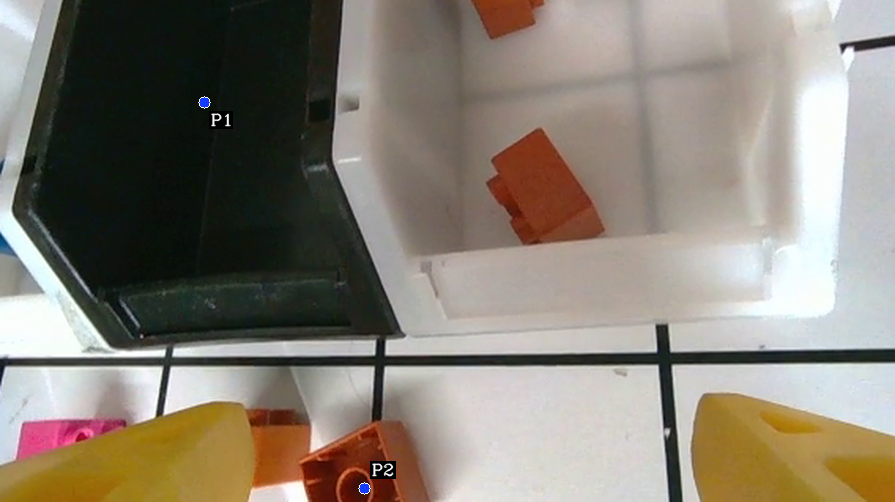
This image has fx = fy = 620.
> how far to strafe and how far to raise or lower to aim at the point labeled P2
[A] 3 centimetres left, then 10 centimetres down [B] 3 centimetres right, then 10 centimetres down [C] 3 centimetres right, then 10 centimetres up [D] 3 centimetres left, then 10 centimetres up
A
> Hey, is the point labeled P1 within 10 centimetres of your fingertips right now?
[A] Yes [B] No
B
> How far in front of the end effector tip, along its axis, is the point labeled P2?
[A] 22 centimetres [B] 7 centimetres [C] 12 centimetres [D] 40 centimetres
B
